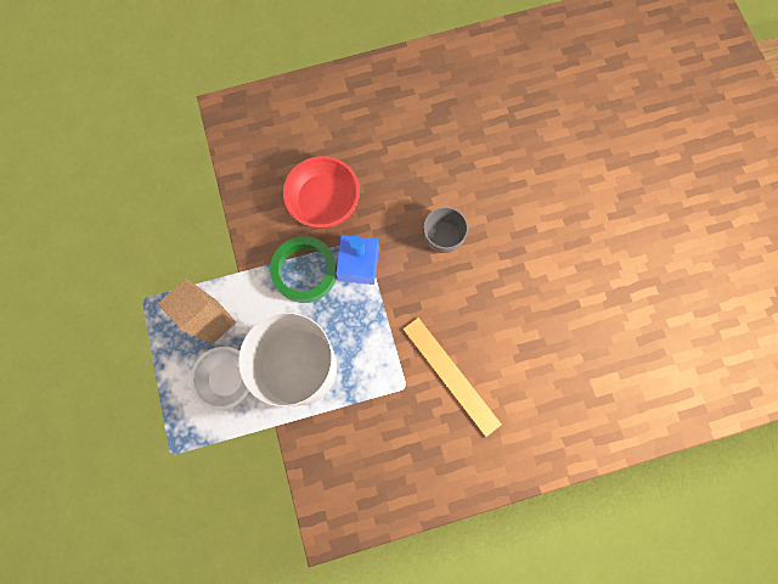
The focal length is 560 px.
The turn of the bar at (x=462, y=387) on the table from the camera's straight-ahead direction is 34°.
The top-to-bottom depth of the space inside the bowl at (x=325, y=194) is 0.03 meters.
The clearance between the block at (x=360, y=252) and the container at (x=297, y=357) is 0.09 meters.
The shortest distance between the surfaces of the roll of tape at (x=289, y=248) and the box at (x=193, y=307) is 0.08 meters.
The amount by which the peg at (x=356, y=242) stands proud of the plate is 0.04 meters.
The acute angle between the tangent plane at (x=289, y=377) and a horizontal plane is 0°.
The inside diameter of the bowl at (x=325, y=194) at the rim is 0.11 meters.
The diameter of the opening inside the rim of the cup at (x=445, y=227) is 0.06 meters.
